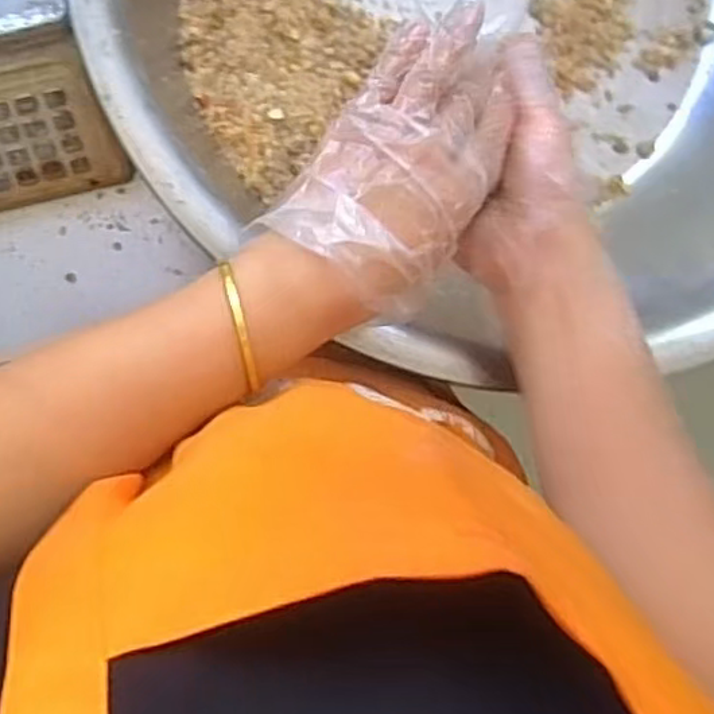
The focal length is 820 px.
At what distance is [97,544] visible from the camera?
256 mm

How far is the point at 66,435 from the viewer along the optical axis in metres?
0.334

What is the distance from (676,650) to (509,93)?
0.276 metres

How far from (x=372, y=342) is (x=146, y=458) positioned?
17.0cm

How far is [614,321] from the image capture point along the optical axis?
1.412ft

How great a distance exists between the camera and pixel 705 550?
1.371ft

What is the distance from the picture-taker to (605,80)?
654mm

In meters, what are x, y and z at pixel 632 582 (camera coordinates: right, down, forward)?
(0.122, 0.097, 0.424)

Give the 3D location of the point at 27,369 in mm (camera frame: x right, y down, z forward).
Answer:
(-138, 4, 331)

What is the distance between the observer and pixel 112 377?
0.342m

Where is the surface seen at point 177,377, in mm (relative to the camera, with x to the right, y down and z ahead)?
(-79, 6, 354)

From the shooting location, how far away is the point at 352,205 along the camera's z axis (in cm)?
38.4

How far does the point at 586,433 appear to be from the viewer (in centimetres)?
43.5

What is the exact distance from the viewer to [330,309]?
0.386 metres

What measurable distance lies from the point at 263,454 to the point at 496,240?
201 mm

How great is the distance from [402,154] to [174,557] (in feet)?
0.725
